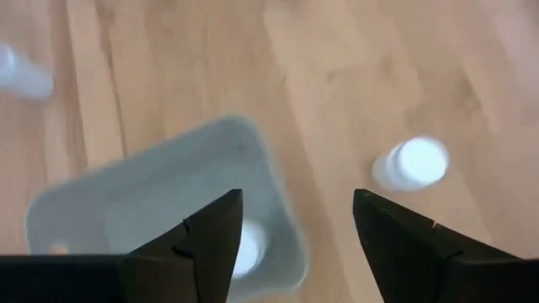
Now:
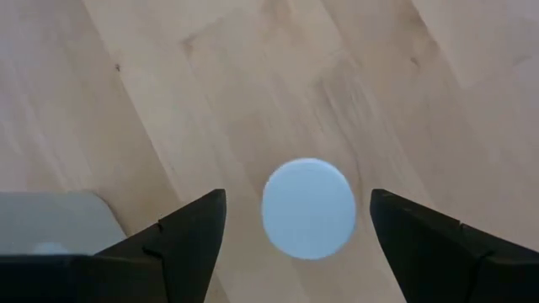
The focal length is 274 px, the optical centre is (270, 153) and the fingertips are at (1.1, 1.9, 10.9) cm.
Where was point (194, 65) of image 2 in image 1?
[332, 90]
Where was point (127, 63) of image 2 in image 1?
[292, 79]
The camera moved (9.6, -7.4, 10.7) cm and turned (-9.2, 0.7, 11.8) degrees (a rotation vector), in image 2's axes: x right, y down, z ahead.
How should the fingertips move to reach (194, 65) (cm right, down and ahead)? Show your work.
In image 1: (332, 90)
Lens distortion: small
Corrected for the turn = (332, 90) rotated by (9.2, -0.7, -11.8) degrees = (312, 30)
Disparity in x = 312 - 194 = 118 px
Pixels from centre = 312 - 270 = 42 px
Depth = (focal length · move right - pixels from centre · move ahead) / disparity = (274 · 9.6 - 42 · 10.7) / 118 = (2630.4 - 449.4) / 118 = 2181 / 118 = 18.5 cm
Right of the camera = (x - centre x) · depth / focal length = (194 - 270) · 18.5 / 274 = -5.1 cm
Down from the camera = (y - centre y) · depth / focal length = (65 - 153) · 18.5 / 274 = -5.9 cm
Offset = (right, down, depth) - fingertips = (-5.1, -5.9, 18.5) - (1.1, 1.9, 10.9) = (-6.2, -7.8, 7.6) cm
Would the fingertips close on that exact spot? no
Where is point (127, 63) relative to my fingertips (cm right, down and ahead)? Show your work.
In image 1: (292, 79)
Lens distortion: small
Corrected for the turn = (292, 79) rotated by (9.2, -0.7, -11.8) degrees = (269, 27)
Disparity in x = 269 - 127 = 142 px
Pixels from centre = 269 - 270 = -1 px
Depth = (focal length · move right - pixels from centre · move ahead) / disparity = (274 · 9.6 - (-1) · 10.7) / 142 = (2630.4 - (-10.7)) / 142 = 2641.1 / 142 = 18.6 cm
Right of the camera = (x - centre x) · depth / focal length = (127 - 270) · 18.6 / 274 = -9.7 cm
Down from the camera = (y - centre y) · depth / focal length = (63 - 153) · 18.6 / 274 = -6.1 cm
Offset = (right, down, depth) - fingertips = (-9.7, -6.1, 18.6) - (1.1, 1.9, 10.9) = (-10.8, -8.0, 7.7) cm
Would the fingertips close on that exact spot? no
